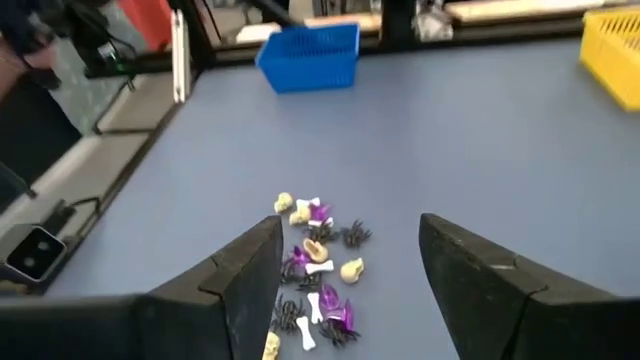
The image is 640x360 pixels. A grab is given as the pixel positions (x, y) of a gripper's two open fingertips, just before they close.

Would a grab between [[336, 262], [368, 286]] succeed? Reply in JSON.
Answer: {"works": true}

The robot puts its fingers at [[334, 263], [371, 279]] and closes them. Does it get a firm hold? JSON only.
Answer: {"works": true}

